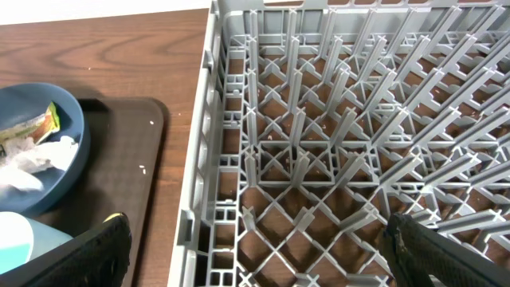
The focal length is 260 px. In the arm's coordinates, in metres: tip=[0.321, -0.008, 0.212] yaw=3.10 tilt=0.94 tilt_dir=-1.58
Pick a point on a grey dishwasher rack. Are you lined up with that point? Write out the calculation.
Grey dishwasher rack: pixel (335, 135)
Spot straight below the gripper: (262, 269)
Offset right in the image ≈ 0.092 m
Offset up in the image ≈ 0.148 m
Image right, in the arm's axes = (cos(yaw), sin(yaw)) = (cos(3.10), sin(3.10)) = (-0.999, 0.042)
Image up, in the arm's axes = (-sin(yaw), cos(yaw)) = (-0.042, -0.999)
Move = offset right · image right + offset up · image up = 0.092 · (-0.999, 0.042) + 0.148 · (-0.042, -0.999) = (-0.098, -0.144) m
New position = tip + move = (0.321, -0.008) + (-0.098, -0.144) = (0.223, -0.152) m
Distance to move = √((-0.098)² + (-0.144)²) = 0.174 m
Lined up (within 0.02 m)? 0.174 ≥ 0.02, so no
